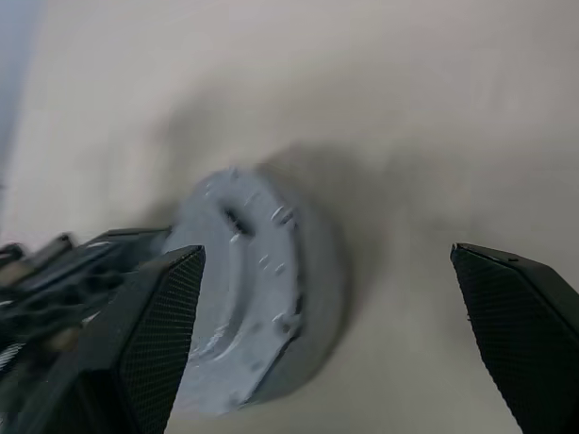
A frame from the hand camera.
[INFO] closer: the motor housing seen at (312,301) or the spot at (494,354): The spot at (494,354).
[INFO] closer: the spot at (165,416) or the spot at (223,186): The spot at (165,416).
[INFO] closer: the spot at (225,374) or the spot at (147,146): The spot at (225,374).
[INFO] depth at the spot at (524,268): 0.08 m.
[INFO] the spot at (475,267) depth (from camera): 0.09 m.
